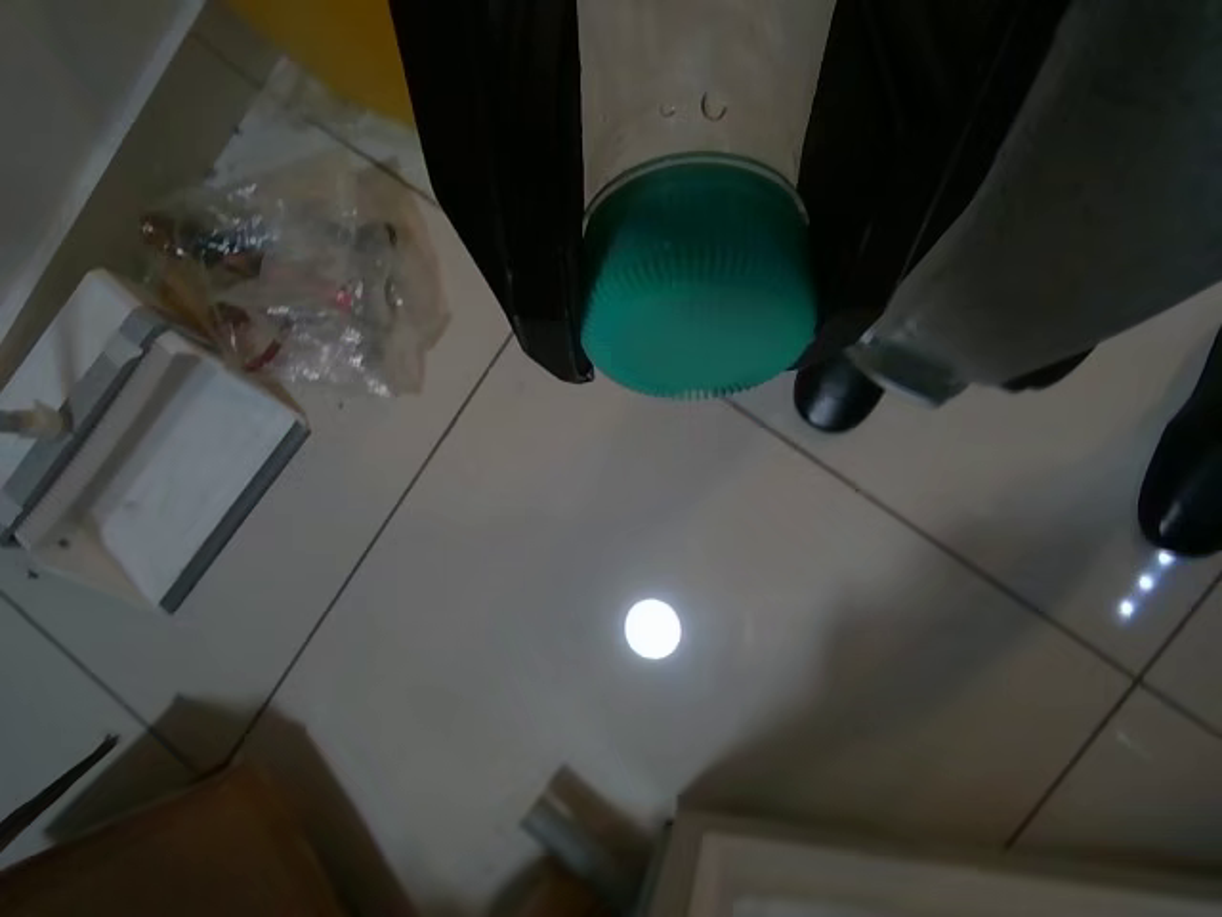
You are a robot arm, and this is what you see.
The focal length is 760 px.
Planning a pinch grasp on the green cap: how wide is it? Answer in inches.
About 1.0 inches, judging by the image.

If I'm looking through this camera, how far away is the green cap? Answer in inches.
3.1 inches, roughly.

